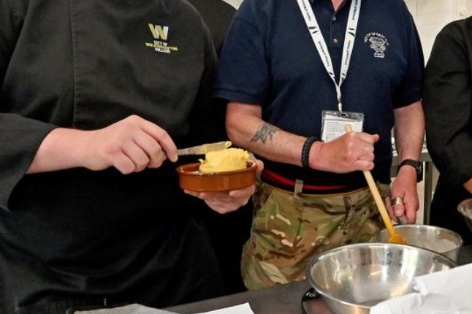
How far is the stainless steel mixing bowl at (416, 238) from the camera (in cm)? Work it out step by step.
Edges: (380, 230), (459, 254)
Physical size ≈ 21.8 cm
Apparent size = √((459 − 380)² + (254 − 230)²) = 83 px
Focal length ≈ 540 px
Distance from the camera = focal length × physical size ÷ apparent size = 540 × 21.8 ÷ 83 = 141.8 cm
